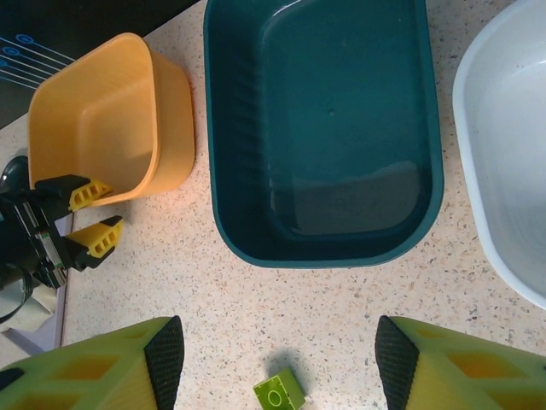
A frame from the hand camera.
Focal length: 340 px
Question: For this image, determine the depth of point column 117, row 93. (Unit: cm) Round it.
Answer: roughly 42 centimeters

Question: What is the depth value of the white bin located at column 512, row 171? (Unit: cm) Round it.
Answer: roughly 22 centimeters

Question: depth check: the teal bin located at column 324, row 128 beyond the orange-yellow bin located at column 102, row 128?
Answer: nope

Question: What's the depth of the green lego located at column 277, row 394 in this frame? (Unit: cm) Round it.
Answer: roughly 28 centimeters

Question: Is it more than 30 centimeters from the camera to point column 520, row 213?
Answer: nope

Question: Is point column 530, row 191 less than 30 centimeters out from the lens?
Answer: yep

